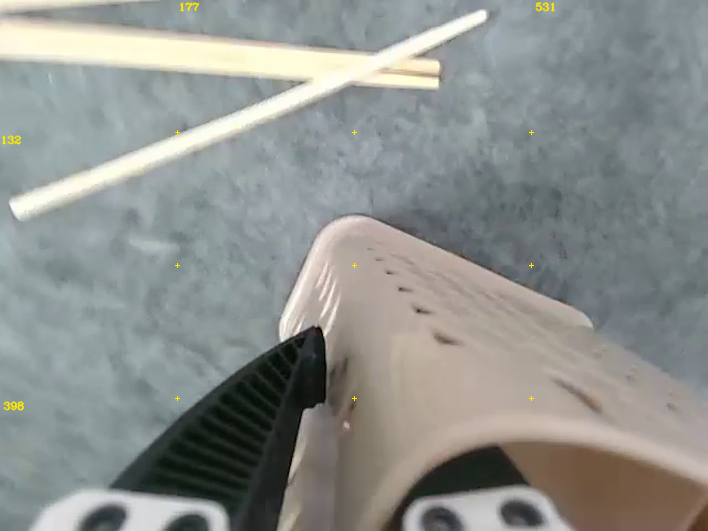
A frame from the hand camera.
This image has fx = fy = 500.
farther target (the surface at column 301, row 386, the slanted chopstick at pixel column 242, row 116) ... The slanted chopstick at pixel column 242, row 116
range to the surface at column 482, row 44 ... 20 centimetres
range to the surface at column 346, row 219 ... 21 centimetres
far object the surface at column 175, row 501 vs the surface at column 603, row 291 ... The surface at column 603, row 291
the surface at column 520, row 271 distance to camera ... 23 centimetres
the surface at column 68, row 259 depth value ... 20 centimetres
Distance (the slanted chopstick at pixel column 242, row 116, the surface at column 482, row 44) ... 10 centimetres
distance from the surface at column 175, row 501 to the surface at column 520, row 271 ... 19 centimetres
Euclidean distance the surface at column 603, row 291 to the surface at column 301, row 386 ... 18 centimetres
